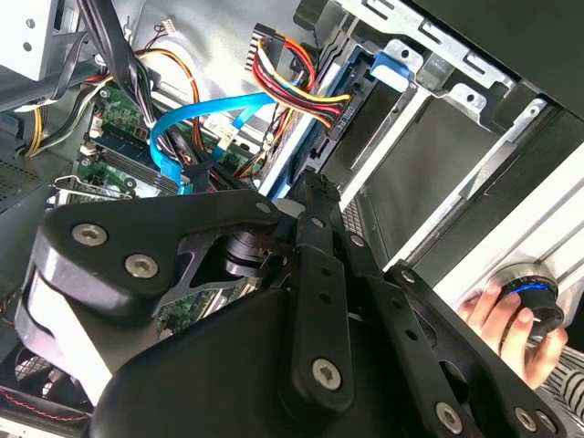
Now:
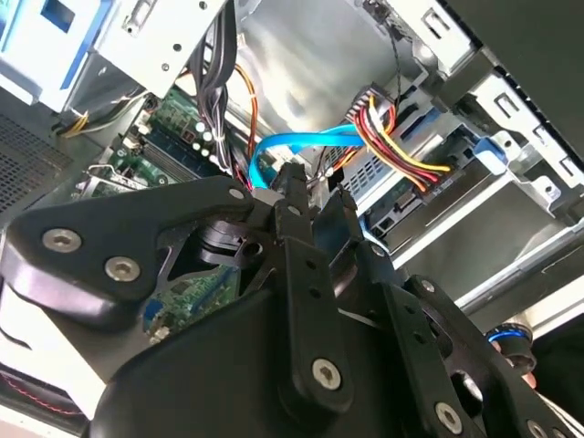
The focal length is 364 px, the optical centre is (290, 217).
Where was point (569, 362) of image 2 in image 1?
out of view
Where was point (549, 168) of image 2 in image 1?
[460, 72]
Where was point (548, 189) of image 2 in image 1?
[470, 98]
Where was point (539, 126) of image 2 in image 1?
[424, 22]
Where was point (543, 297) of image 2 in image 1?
[496, 224]
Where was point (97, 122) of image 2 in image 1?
[55, 135]
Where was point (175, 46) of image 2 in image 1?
[28, 22]
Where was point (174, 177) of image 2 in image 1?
[141, 178]
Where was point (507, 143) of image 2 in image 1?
[404, 53]
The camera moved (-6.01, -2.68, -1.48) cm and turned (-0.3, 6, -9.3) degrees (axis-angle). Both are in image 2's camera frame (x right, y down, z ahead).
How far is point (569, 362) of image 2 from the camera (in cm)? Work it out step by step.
Match in image 1: out of view, so can't triangulate
Depth ≈ 63.1 cm
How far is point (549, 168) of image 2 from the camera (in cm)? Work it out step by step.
Match in image 1: (460, 72)
Lens distortion: small
With the camera's turn undone = (460, 72) rotated by (0.3, -6, 9.3) degrees = (436, 101)
Shift in x = 436 − 549 = -113 px
Pixels from centre = 436 − 290 = 146 px
Depth = (focal length × move right − pixels from centre × move ahead) / shift = (364 × (-6.01) − 146 × (-1.48)) / (-113) = (-2187.64 − (-216.08)) / (-113) = -1971.56 / (-113) = 17.4 cm
